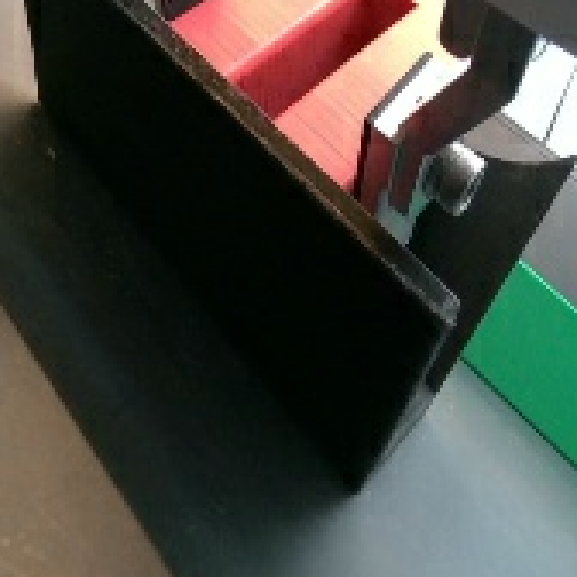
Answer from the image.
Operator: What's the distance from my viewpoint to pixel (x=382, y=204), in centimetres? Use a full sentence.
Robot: The distance from the camera to pixel (x=382, y=204) is 12.2 centimetres.
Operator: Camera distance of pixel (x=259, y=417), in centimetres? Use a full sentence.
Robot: In camera coordinates, pixel (x=259, y=417) has a depth of 10.6 centimetres.
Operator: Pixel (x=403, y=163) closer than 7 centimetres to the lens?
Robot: No
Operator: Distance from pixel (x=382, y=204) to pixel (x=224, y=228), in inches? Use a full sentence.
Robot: Between pixel (x=224, y=228) and pixel (x=382, y=204), the distance is 1.5 inches.
